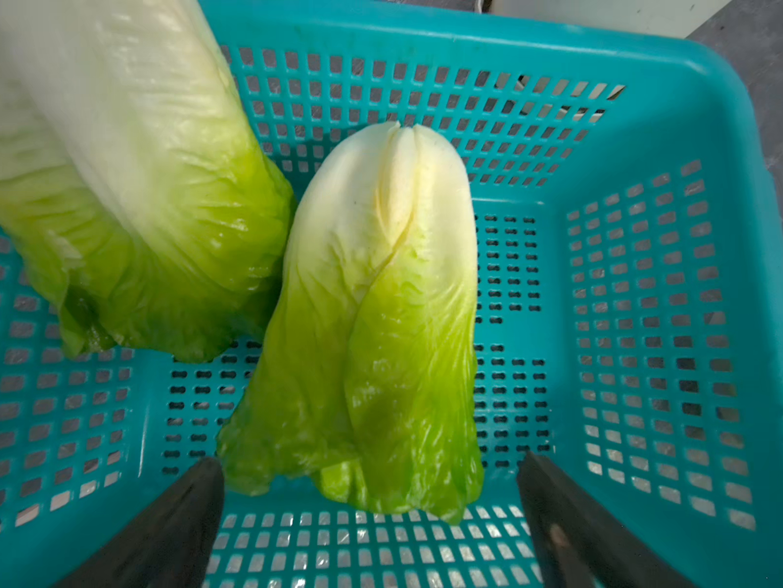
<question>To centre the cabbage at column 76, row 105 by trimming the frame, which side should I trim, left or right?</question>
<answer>right</answer>
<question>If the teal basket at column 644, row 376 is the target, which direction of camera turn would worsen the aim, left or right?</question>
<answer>left</answer>
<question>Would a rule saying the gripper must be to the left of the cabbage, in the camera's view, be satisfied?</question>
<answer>no</answer>
